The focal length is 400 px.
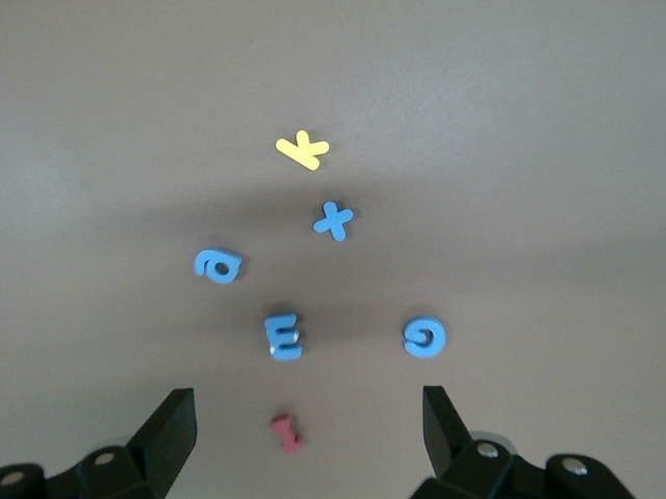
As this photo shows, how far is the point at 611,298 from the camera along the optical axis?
0.30m

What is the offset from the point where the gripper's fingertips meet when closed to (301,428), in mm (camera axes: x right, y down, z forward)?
(-18, 91, 177)

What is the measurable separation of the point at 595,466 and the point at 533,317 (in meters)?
0.23

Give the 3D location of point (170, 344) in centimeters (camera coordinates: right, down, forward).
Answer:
(-13.6, 7.7, 32.9)

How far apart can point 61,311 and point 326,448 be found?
0.815ft

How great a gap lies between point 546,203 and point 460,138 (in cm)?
7.9

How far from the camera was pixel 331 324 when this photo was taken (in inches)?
12.52

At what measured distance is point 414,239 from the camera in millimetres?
299

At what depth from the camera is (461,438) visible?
0.12 meters

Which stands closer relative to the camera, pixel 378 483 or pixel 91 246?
pixel 91 246

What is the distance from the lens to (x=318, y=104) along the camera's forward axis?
0.925 feet

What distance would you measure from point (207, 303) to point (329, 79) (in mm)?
192

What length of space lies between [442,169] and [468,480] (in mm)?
228

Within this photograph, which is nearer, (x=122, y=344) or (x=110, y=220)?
(x=110, y=220)

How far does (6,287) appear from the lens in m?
0.33

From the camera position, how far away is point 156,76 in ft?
0.93

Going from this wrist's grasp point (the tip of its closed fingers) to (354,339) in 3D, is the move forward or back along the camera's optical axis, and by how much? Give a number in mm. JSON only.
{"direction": "forward", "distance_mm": 156}

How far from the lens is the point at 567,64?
0.27 m

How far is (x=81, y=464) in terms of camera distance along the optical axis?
10.4cm

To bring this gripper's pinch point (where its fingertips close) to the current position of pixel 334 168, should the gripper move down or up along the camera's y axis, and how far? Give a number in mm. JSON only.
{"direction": "up", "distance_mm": 119}

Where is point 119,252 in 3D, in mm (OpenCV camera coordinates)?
(-169, 1, 314)

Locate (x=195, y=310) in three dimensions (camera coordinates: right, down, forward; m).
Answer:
(-0.112, 0.047, 0.322)

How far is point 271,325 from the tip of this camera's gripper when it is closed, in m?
0.16

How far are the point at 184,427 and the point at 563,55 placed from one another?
0.31 meters

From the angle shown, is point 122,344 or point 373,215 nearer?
point 373,215
